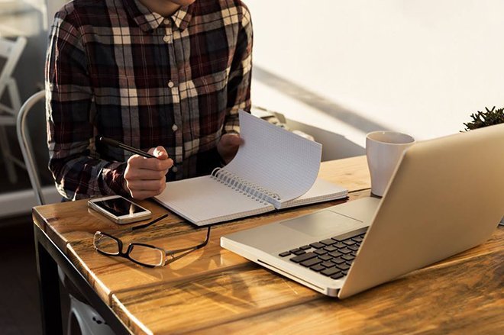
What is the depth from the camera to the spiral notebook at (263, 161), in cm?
184.1
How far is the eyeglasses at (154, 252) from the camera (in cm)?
163.1
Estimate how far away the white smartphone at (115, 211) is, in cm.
178.0
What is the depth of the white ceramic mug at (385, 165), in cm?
187.0
